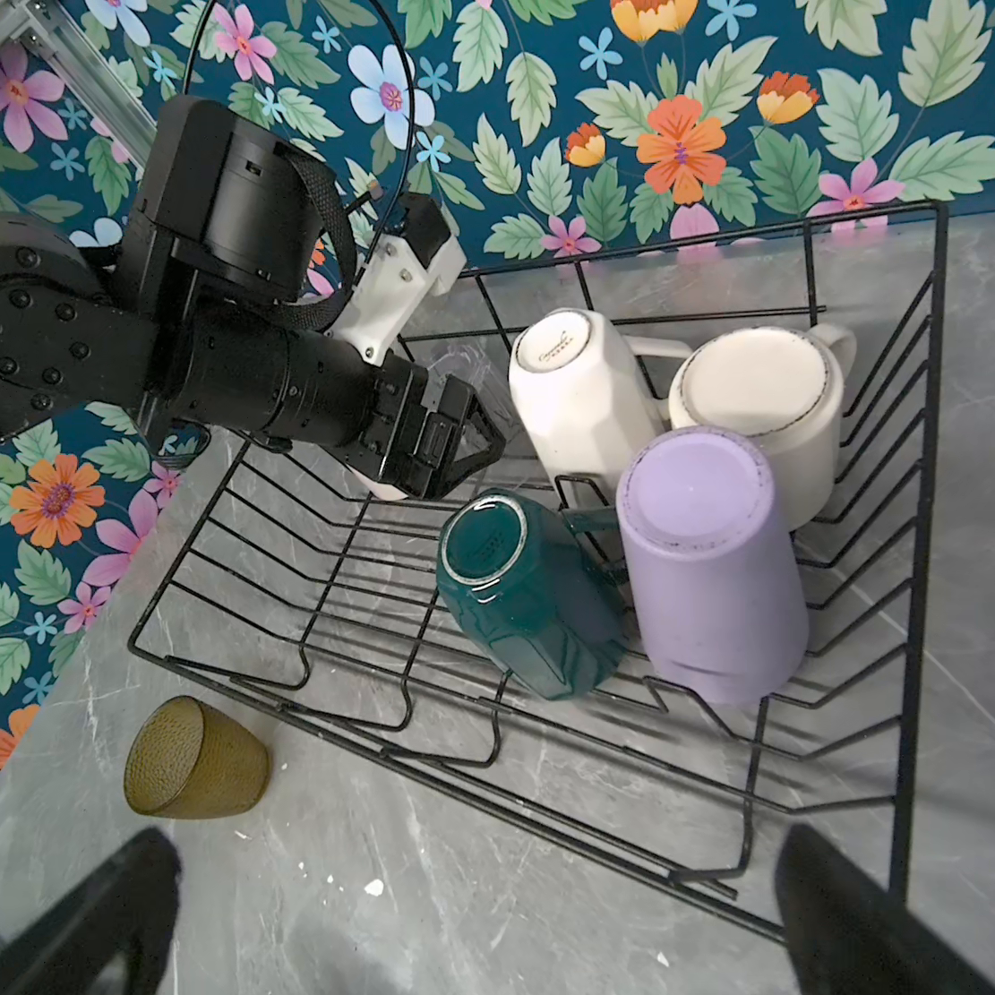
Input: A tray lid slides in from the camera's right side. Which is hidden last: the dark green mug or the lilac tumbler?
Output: The dark green mug.
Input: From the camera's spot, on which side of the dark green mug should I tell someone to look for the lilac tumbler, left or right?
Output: Right.
